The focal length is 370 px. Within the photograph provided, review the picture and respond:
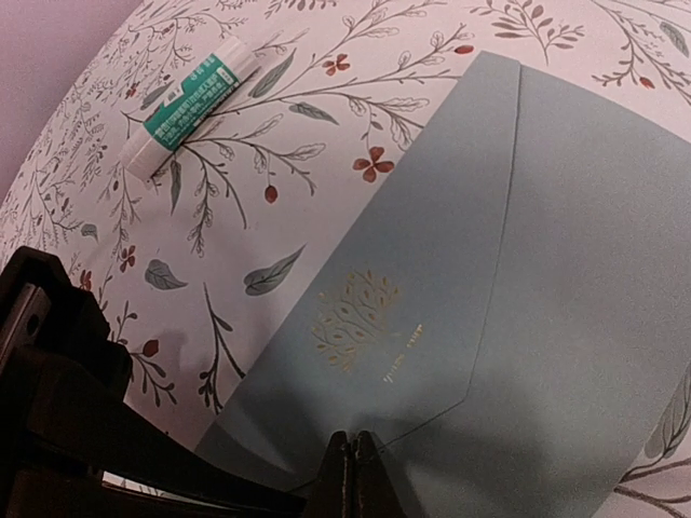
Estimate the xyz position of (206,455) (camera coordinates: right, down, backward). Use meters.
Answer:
(-0.051, 0.072, -0.114)

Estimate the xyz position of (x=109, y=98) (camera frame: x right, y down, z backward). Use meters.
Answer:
(-0.210, -0.140, -0.259)

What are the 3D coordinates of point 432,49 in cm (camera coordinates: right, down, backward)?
(3.6, -8.7, -13.6)

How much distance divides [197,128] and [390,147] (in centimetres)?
11.2

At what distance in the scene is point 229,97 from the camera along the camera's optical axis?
0.176 meters

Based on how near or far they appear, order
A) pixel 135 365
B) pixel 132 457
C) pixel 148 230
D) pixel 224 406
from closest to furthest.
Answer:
pixel 132 457 < pixel 224 406 < pixel 135 365 < pixel 148 230

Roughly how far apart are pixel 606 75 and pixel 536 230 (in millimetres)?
74

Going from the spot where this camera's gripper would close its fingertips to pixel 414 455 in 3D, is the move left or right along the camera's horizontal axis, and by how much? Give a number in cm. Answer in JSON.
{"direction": "right", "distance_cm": 1.7}

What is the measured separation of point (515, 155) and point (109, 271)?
19.7 centimetres

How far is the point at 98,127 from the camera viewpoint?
0.808 feet

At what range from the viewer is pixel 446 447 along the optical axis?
88 millimetres

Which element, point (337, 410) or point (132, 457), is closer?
point (132, 457)

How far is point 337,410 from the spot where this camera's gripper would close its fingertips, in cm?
1.2

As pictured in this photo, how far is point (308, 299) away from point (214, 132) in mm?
107

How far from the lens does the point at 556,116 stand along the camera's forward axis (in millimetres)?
106

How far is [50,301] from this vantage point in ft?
0.262

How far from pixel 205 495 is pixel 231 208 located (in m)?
0.110

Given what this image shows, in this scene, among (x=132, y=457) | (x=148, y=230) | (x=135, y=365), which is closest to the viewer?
(x=132, y=457)

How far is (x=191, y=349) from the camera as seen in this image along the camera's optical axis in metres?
0.132

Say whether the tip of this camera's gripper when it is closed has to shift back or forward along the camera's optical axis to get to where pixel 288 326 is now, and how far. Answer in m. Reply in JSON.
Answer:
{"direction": "forward", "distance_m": 0.025}

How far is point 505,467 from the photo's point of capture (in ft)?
0.262

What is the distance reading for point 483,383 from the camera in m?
0.090

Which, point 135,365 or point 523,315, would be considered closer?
point 523,315

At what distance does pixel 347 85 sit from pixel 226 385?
0.422 feet

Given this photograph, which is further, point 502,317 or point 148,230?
point 148,230

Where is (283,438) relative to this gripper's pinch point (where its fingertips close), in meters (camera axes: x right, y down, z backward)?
(-0.021, 0.005, -0.013)

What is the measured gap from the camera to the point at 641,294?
0.080 m
